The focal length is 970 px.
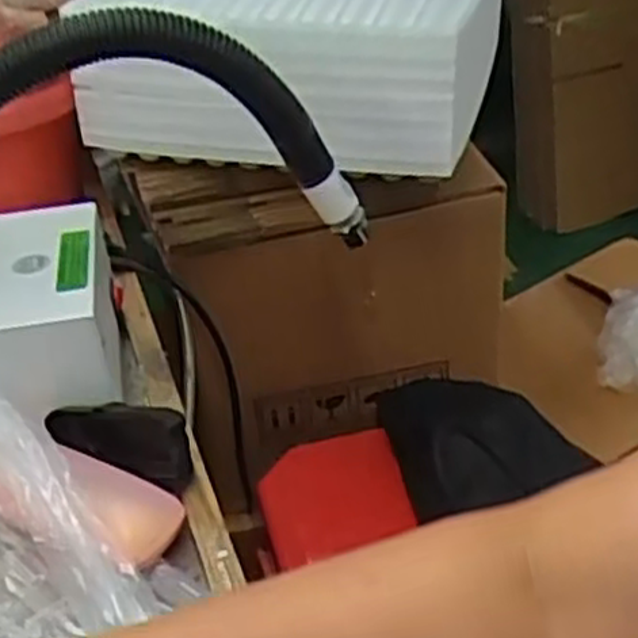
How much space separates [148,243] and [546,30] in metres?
1.192

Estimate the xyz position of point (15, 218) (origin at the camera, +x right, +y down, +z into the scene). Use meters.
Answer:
(-0.220, -0.072, 0.712)

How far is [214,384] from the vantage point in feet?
2.977

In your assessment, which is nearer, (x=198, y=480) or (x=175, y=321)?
(x=198, y=480)

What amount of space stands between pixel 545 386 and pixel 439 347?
42.5cm

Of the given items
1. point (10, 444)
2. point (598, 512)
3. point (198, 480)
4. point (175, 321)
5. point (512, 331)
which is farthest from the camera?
point (512, 331)

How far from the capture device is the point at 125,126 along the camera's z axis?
0.811 m

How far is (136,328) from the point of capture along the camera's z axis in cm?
71.3

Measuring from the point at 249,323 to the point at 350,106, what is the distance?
23.8 cm

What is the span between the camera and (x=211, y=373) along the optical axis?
898mm

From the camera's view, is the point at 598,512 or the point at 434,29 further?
the point at 434,29

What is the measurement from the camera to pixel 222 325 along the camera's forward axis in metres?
0.869

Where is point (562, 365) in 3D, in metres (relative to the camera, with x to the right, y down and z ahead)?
(0.351, 0.066, 1.390)

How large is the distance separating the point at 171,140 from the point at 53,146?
10.4cm

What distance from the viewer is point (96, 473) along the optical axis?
1.828ft

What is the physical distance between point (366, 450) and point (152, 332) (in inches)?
9.73

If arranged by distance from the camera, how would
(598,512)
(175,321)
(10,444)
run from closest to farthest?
(598,512), (10,444), (175,321)

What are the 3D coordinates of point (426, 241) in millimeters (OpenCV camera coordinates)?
(99, -71, 898)

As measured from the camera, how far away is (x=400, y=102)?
0.731 meters

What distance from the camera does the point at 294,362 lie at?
3.056 feet

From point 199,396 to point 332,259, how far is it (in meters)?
0.183

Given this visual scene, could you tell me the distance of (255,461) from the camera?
3.214 ft

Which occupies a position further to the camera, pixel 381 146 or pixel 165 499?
pixel 381 146
